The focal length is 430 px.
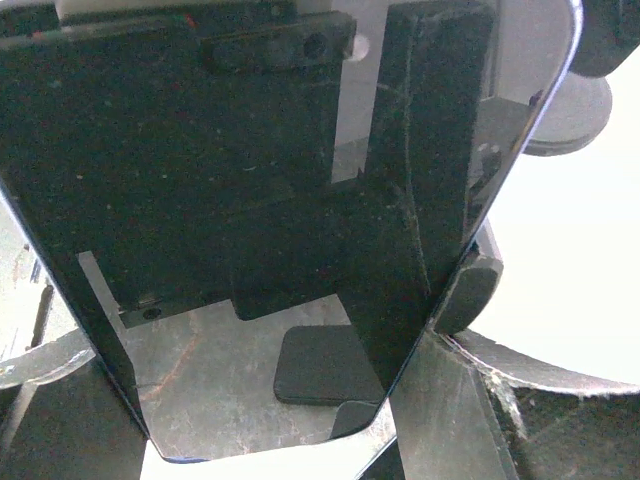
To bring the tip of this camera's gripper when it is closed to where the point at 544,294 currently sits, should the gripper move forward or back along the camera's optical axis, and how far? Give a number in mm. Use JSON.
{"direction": "forward", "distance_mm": 164}

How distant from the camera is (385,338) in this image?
3.94 inches

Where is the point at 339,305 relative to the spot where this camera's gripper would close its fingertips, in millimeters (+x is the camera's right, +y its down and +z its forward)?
(20, -4, -61)

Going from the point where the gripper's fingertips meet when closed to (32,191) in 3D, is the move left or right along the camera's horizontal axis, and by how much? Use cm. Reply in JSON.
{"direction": "left", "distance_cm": 2.2}

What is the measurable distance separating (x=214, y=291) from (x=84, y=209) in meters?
0.027

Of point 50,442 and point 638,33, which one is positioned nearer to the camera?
point 50,442

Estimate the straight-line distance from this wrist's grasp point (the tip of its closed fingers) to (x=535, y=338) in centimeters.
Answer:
22.3

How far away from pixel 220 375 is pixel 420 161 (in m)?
0.062

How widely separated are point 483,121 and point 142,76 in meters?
0.048

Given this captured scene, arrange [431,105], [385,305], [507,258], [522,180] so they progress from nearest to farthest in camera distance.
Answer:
[431,105], [385,305], [507,258], [522,180]

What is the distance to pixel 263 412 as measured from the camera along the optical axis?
0.358 feet

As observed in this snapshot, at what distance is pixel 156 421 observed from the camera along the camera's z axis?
103 millimetres

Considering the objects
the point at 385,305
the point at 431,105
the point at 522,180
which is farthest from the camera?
the point at 522,180

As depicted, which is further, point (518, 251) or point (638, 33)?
point (518, 251)

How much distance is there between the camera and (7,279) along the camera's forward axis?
12.27 inches

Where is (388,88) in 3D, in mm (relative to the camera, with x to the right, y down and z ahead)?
(9, -21, 60)

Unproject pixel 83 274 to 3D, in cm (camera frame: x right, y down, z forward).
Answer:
(-3.8, 0.6, 6.6)

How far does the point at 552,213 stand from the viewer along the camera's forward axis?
1.115 feet

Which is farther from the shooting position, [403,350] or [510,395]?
[403,350]

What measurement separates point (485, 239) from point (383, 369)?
0.137 feet

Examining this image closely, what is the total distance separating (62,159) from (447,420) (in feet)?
0.275

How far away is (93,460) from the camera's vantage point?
0.082 metres

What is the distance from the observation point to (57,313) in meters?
0.303

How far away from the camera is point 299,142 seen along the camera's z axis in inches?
2.42

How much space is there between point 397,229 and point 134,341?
0.054 m

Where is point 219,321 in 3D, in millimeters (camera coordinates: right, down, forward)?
(-20, 16, 83)

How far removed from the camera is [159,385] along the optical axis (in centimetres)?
9.3
